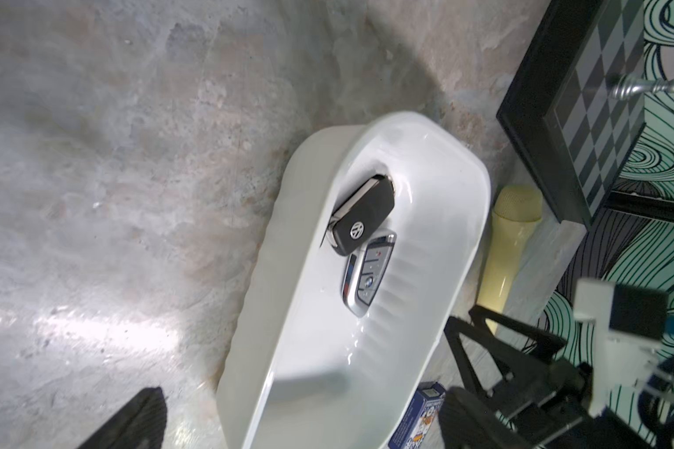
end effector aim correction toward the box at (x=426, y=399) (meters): 0.17 to the right, 0.29 down
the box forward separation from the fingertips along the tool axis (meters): 0.20
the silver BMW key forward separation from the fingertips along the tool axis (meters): 0.14
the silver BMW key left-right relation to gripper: right
